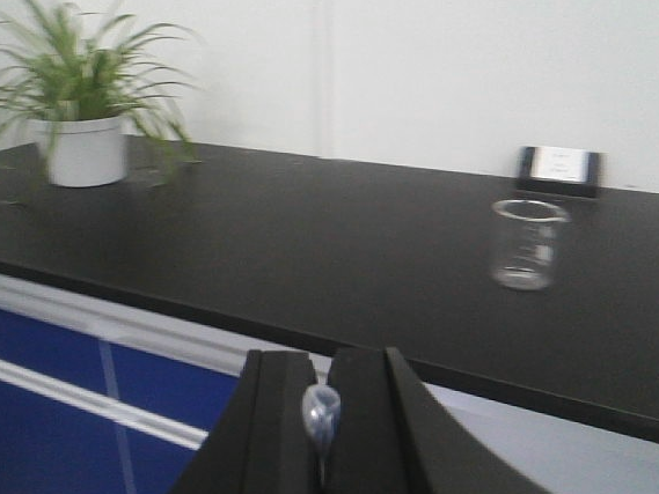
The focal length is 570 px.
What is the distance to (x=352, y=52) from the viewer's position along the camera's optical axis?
4.016 feet

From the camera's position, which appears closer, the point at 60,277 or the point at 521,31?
the point at 60,277

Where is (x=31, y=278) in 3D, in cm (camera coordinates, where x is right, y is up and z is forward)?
(-41.5, -4.4, 79.0)

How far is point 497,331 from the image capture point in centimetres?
63.3

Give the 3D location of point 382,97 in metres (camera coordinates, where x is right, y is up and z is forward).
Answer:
(0.117, 0.328, 1.240)

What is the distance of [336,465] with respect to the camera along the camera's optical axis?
0.08 meters

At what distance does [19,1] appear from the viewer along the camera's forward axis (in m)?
1.33

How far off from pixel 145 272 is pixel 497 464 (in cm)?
75.5

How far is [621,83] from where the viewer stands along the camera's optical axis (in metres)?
1.06

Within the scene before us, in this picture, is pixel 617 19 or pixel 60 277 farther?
pixel 617 19

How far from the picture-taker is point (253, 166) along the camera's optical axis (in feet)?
4.17

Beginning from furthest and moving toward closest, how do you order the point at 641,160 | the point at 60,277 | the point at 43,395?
the point at 641,160 > the point at 43,395 > the point at 60,277

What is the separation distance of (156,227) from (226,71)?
1.883 feet

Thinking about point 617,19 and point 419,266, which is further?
point 617,19

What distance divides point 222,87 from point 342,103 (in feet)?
1.02

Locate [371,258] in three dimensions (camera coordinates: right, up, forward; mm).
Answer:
(62, -17, 846)

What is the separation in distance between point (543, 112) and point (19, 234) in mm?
976

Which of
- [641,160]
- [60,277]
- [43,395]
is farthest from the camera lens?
[641,160]

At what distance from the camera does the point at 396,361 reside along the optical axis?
0.11 meters

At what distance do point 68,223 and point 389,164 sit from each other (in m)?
0.69

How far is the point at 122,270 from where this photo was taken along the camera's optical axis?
2.586ft

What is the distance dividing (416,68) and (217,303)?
28.67 inches

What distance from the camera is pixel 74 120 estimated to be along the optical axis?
1.03m
